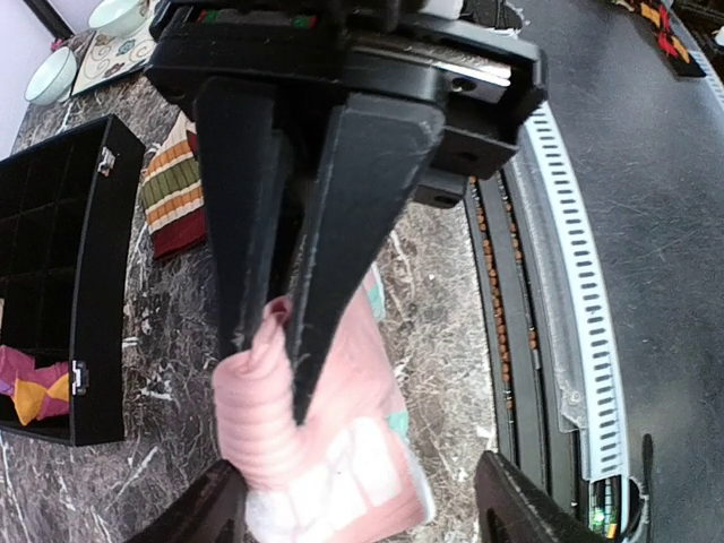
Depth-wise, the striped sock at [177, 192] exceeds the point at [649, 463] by thirteen centimetres.
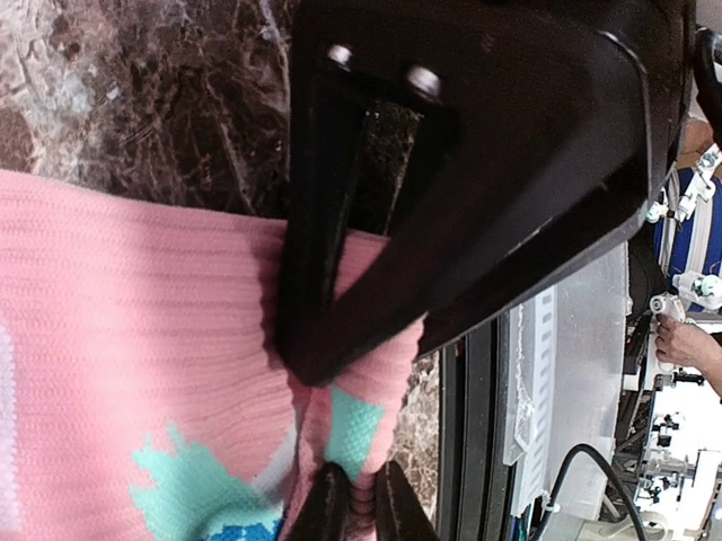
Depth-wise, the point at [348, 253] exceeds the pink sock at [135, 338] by two centimetres.
